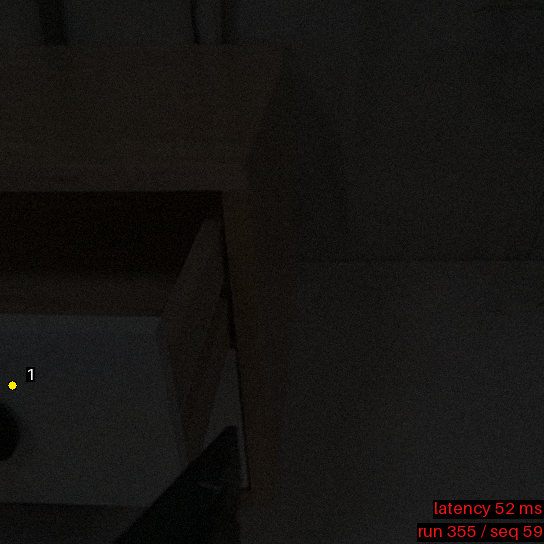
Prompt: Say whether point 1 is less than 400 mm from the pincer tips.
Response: yep

